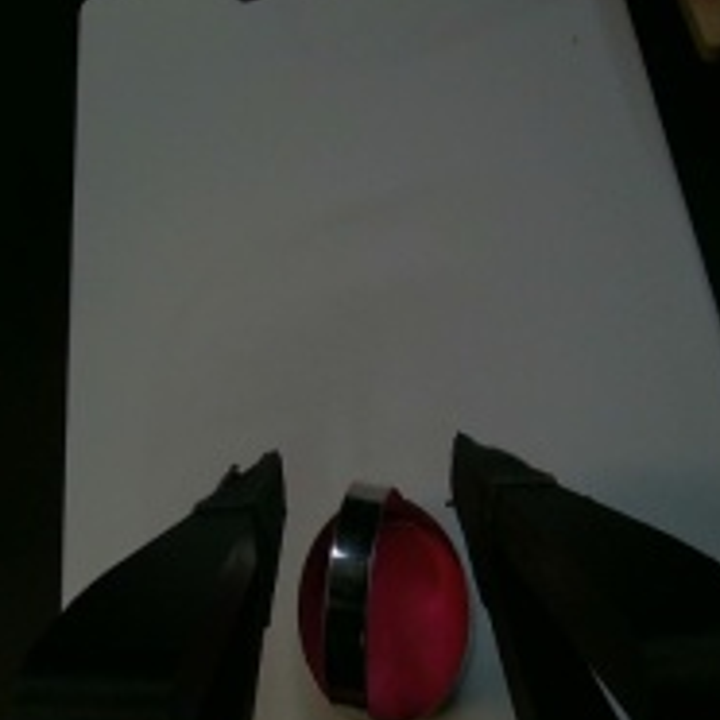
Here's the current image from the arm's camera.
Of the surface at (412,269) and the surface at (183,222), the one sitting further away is the surface at (183,222).
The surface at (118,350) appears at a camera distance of 262 millimeters.
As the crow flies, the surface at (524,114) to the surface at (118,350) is 184 millimeters.
